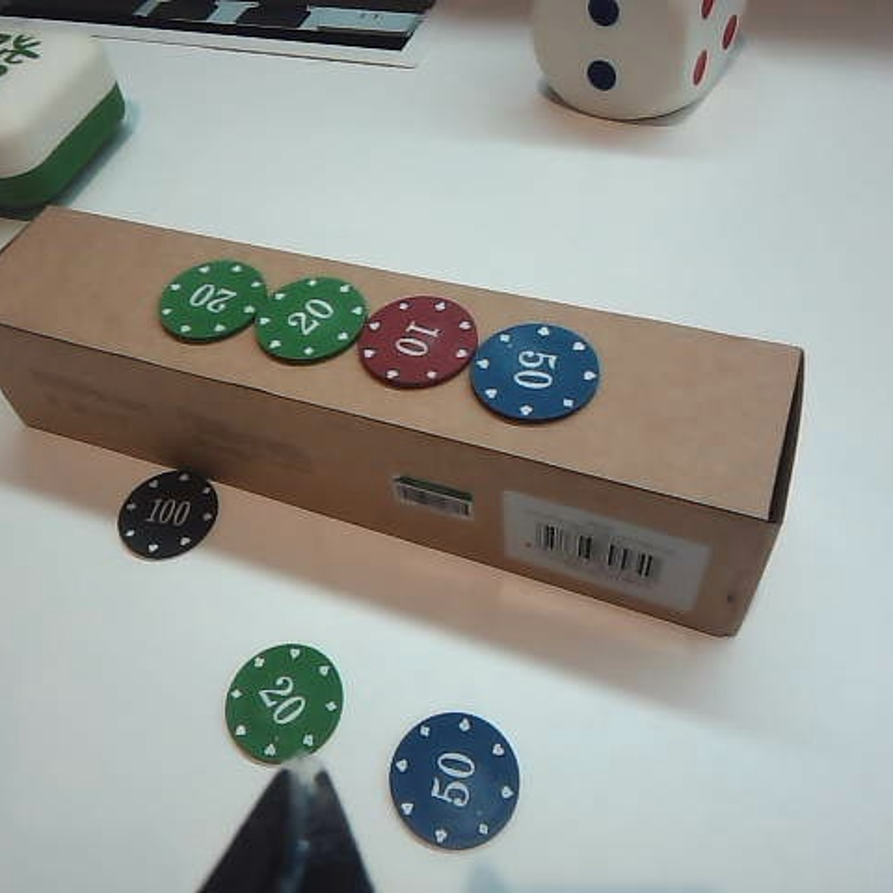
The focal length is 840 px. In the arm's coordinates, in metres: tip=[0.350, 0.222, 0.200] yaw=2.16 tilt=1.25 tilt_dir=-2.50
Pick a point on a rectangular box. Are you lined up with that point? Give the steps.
Rectangular box: pixel (333, 438)
Where the gripper would land, going straight down: below the picture
Offset right in the picture ≈ -0.026 m
Offset up in the picture ≈ 0.143 m
Picture right, in the arm's axes = (cos(yaw), sin(yaw)) = (cos(2.16), sin(2.16)) = (-0.556, 0.831)
Picture up, in the arm's axes = (-sin(yaw), cos(yaw)) = (-0.831, -0.556)
Move = offset right * picture right + offset up * picture up = -0.026 * (-0.556, 0.831) + 0.143 * (-0.831, -0.556) = (-0.104, -0.101) m
New position = tip + move = (0.350, 0.222) + (-0.104, -0.101) = (0.246, 0.121) m
Distance to move = sqrt((-0.104)^2 + (-0.101)^2) = 0.145 m
Lined up (within 0.02 m)? 0.145 >= 0.02, so no
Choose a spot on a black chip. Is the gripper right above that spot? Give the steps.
Black chip: pixel (168, 510)
Where the gripper would land, going straight down: below the picture
Offset right in the picture ≈ -0.100 m
Offset up in the picture ≈ 0.154 m
Picture right, in the arm's axes = (cos(yaw), sin(yaw)) = (cos(2.16), sin(2.16)) = (-0.556, 0.831)
Picture up, in the arm's axes = (-sin(yaw), cos(yaw)) = (-0.831, -0.556)
Move = offset right * picture right + offset up * picture up = -0.100 * (-0.556, 0.831) + 0.154 * (-0.831, -0.556) = (-0.072, -0.169) m
New position = tip + move = (0.350, 0.222) + (-0.072, -0.169) = (0.278, 0.053) m
Distance to move = sqrt((-0.072)^2 + (-0.169)^2) = 0.184 m
Lined up (within 0.02 m)? 0.184 >= 0.02, so no
